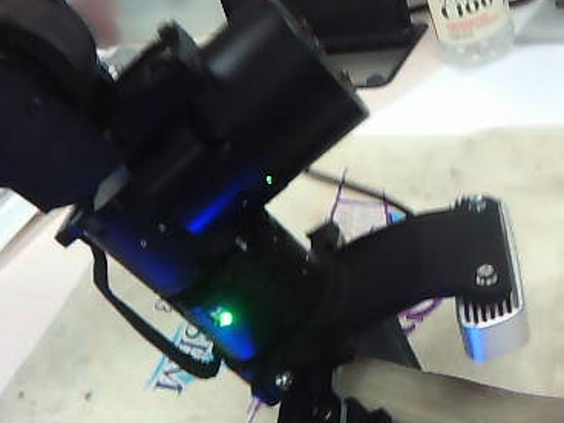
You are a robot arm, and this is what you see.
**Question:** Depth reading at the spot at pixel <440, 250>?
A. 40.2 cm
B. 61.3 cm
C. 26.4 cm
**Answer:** C.

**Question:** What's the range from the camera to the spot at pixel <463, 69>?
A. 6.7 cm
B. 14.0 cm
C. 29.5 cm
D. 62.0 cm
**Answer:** D.

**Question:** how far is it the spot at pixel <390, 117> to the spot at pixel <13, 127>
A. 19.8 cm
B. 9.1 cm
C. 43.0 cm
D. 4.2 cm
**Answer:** C.

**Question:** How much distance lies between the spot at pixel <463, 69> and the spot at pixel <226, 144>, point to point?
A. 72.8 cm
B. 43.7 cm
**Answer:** B.

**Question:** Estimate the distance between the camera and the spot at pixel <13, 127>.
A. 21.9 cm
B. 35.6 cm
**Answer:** A.

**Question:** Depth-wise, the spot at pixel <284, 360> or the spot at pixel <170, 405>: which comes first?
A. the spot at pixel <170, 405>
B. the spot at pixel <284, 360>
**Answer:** B.

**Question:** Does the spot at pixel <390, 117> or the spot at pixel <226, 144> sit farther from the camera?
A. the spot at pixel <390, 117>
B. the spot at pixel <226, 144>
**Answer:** A.

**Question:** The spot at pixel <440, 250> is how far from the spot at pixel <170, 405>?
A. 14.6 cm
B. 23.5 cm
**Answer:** B.

